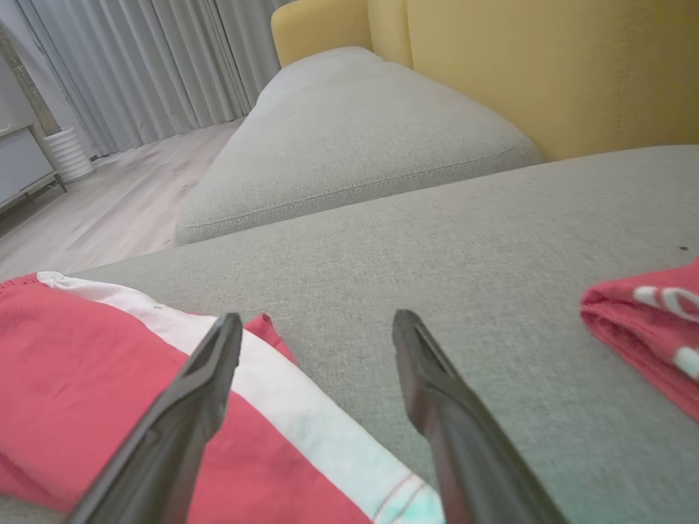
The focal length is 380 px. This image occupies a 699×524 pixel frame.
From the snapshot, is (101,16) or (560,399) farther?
(101,16)

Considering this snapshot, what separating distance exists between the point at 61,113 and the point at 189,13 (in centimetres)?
138.2

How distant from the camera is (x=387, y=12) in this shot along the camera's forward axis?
1685 millimetres

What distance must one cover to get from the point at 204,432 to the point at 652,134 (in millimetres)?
582

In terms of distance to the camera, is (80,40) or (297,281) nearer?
(297,281)

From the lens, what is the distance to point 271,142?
69.2 cm

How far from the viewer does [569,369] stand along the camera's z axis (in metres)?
0.164

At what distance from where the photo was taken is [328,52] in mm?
2250

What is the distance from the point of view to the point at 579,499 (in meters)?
0.123

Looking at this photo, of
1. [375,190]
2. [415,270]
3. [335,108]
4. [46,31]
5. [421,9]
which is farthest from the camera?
[46,31]

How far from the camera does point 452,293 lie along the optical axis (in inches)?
8.55

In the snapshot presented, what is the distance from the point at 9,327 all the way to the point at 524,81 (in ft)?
2.307

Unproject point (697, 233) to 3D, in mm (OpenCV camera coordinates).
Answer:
(196, -16, 229)

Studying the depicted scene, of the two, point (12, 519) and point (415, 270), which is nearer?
point (12, 519)

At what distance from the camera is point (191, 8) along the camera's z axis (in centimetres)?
304.4

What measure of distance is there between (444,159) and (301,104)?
509 mm

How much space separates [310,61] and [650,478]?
223.3 centimetres

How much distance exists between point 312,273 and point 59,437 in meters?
0.167

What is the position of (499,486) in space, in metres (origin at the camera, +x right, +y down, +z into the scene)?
(0.024, 0.036, 0.060)

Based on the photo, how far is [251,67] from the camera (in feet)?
10.716

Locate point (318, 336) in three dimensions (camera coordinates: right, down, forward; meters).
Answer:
(-0.017, 0.041, 0.204)

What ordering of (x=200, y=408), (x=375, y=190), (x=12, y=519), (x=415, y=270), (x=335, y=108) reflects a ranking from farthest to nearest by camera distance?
(x=335, y=108)
(x=375, y=190)
(x=415, y=270)
(x=12, y=519)
(x=200, y=408)

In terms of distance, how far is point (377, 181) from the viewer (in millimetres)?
525
